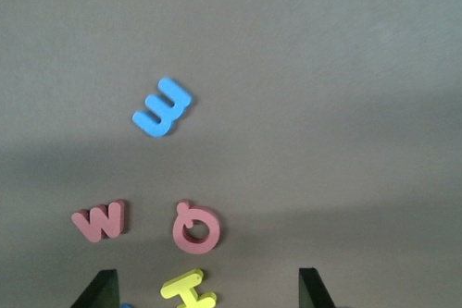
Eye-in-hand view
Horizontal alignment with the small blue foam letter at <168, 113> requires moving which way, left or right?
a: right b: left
b
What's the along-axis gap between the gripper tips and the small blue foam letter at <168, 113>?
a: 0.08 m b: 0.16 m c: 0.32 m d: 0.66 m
a
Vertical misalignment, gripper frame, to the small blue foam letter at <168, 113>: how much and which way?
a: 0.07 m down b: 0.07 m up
b
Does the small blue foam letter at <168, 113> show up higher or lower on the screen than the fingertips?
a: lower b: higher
b
